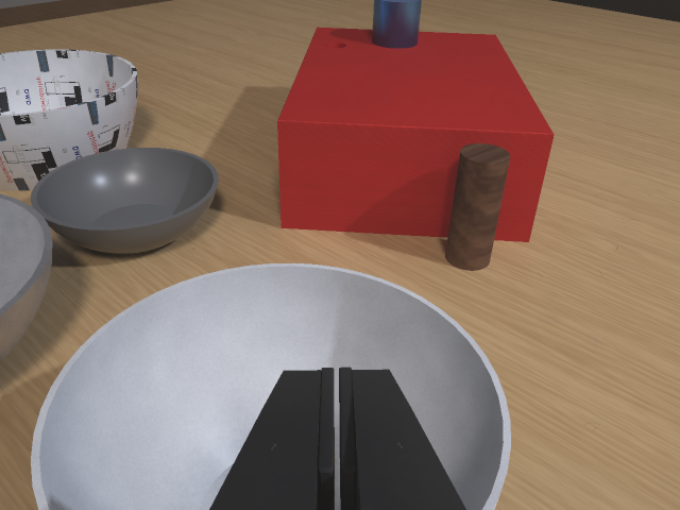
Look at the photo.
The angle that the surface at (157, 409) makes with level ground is 55 deg.
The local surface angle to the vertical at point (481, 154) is 90 deg.
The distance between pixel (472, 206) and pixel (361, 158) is 6.8 cm.
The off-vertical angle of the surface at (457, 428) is 25 deg.
